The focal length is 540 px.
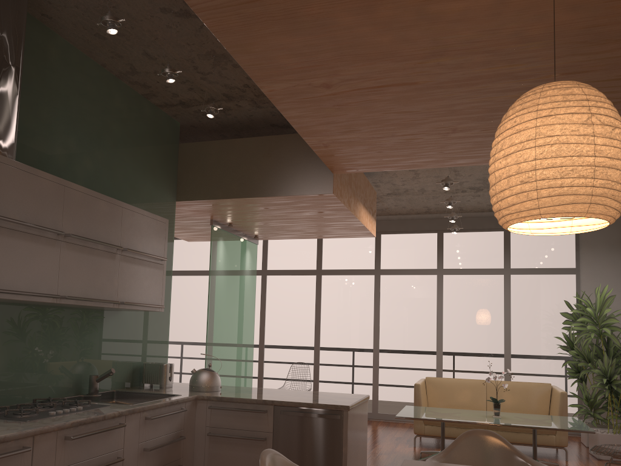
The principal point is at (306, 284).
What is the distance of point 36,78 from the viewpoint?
3508mm

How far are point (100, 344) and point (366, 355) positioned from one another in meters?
5.48

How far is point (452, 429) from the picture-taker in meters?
6.63

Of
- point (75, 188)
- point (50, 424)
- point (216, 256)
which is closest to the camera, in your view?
point (50, 424)

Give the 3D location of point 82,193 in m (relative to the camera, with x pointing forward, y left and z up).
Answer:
(3.38, 1.41, 0.58)

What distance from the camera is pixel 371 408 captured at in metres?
8.79

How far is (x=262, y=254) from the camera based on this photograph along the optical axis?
9.63 meters

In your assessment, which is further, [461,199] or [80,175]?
[461,199]

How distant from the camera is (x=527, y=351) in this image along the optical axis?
26.8ft

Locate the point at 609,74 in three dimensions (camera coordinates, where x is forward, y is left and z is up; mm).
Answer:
(2799, -1586, 1101)

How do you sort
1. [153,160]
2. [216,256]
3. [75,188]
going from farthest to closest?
1. [216,256]
2. [153,160]
3. [75,188]

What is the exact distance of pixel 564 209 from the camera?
1.55 metres

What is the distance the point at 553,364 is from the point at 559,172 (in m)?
7.32

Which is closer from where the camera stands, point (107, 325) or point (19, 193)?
point (19, 193)

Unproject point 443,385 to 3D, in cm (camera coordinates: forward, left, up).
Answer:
(730, -186, -137)

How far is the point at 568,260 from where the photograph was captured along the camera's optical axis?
8.12 metres

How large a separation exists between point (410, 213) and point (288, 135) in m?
4.37

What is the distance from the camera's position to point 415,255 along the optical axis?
8813 mm

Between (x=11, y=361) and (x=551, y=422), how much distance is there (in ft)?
16.2

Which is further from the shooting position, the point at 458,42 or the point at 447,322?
the point at 447,322

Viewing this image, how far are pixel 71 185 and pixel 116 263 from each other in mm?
630

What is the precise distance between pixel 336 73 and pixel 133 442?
2.51 m

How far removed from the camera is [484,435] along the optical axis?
314cm
